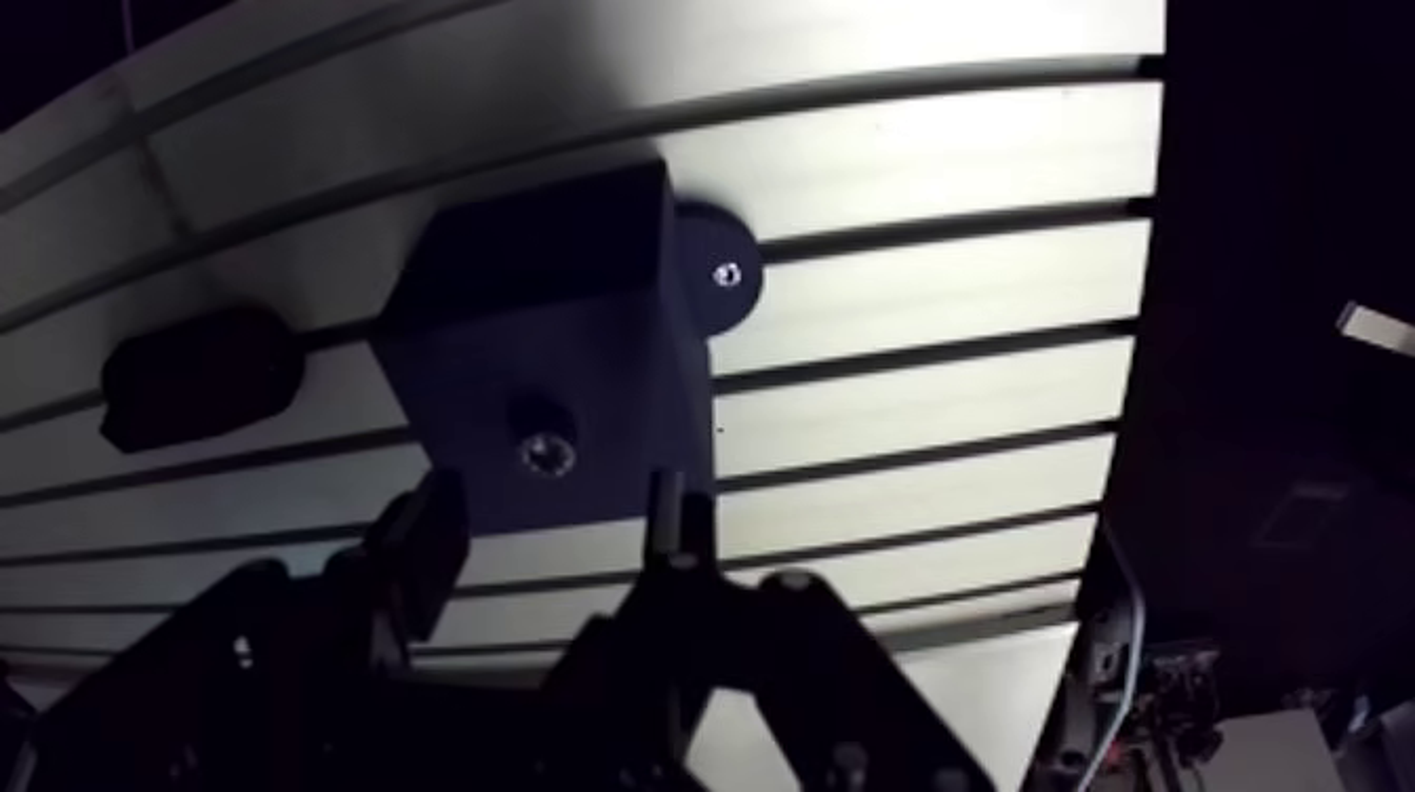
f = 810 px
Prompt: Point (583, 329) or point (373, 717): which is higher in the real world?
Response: point (373, 717)

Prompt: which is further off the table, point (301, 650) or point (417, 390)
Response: point (301, 650)

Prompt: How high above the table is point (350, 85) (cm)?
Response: approximately 0.0 centimeters

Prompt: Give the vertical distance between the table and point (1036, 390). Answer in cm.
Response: approximately 0.0 centimeters

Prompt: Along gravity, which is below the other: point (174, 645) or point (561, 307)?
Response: point (561, 307)

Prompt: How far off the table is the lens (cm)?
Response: approximately 22.3 centimeters

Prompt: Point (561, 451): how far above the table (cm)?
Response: approximately 7.6 centimeters

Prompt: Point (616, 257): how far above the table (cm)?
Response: approximately 5.4 centimeters

